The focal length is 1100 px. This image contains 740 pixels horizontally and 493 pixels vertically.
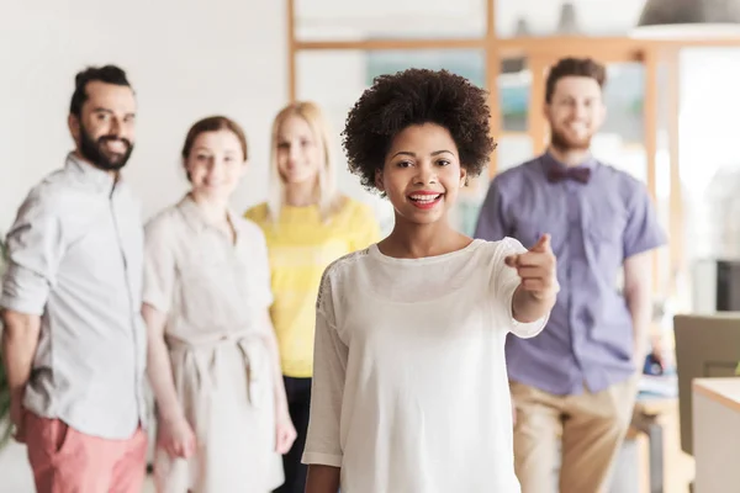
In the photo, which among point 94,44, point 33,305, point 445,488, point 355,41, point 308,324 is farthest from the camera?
point 355,41

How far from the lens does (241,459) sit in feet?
11.3

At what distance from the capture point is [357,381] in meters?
1.71

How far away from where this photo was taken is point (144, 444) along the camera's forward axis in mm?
3199

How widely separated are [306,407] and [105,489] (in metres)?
0.80

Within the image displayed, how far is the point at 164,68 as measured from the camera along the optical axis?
17.9 feet

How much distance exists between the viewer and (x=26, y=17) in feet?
14.9

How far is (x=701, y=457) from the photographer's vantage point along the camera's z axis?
289 cm

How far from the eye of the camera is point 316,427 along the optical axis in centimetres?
180

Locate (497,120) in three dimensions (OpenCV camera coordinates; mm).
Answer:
(741, -734, 6410)

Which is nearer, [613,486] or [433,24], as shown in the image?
[613,486]

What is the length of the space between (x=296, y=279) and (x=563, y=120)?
3.21 feet

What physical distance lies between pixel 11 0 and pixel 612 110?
351 centimetres

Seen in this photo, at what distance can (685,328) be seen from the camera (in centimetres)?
324

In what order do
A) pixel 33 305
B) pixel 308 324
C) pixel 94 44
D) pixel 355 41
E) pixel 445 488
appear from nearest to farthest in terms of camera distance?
pixel 445 488
pixel 33 305
pixel 308 324
pixel 94 44
pixel 355 41

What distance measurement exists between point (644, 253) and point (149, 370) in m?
1.56

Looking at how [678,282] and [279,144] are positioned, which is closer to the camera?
[279,144]

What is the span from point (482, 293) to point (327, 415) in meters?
0.33

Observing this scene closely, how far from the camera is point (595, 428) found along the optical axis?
3303 millimetres

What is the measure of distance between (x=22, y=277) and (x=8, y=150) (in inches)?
68.5

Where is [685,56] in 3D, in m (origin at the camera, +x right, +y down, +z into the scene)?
(1.83, -1.11, 6.41)

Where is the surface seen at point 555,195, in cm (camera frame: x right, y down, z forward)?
(56, -15, 333)
